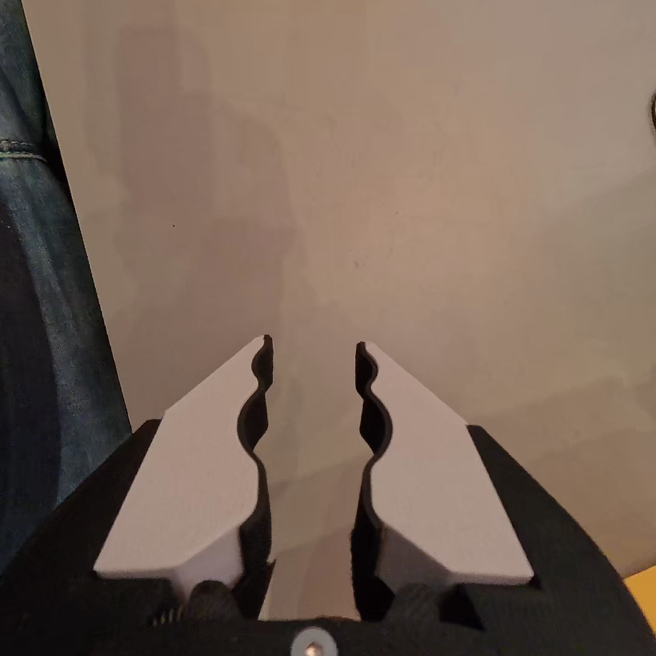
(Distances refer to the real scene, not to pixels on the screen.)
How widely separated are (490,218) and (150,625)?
28.9cm

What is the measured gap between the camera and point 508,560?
6.1 centimetres

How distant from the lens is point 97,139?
232 millimetres

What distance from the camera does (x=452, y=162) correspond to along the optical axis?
0.283 meters

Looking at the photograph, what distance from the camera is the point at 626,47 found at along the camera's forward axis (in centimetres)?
33.8

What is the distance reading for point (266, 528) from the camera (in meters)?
0.077

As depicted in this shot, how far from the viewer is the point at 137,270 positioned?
222mm

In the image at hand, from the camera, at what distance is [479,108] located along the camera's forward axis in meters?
0.297

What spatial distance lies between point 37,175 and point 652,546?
1.532ft

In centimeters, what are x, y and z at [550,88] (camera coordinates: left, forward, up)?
(-15.6, 31.4, 16.5)

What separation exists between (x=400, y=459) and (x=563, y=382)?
234mm

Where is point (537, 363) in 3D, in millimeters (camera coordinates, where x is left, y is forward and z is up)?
(-138, 267, -27)

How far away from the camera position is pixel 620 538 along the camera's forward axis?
253 mm

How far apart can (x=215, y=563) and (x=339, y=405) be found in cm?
17.2

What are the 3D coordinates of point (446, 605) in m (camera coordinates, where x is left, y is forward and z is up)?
(-0.019, 0.060, -0.046)

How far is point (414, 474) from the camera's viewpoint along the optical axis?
0.255 feet
